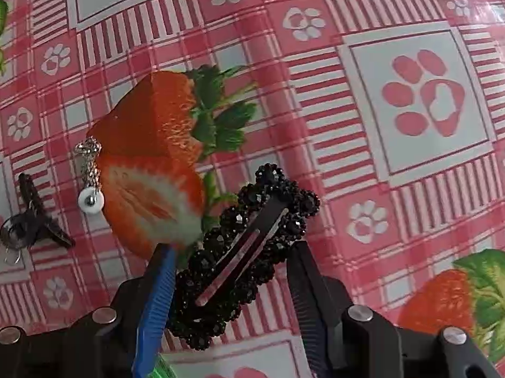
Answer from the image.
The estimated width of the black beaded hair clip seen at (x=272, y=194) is 31 millimetres.
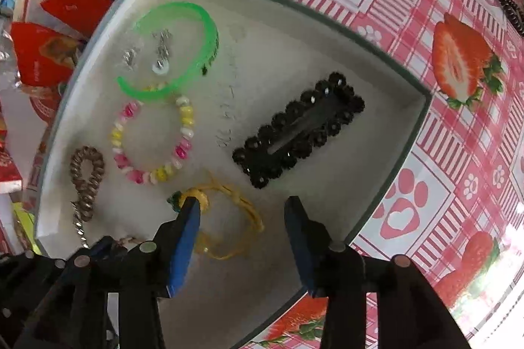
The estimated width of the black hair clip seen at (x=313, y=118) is 26 millimetres.
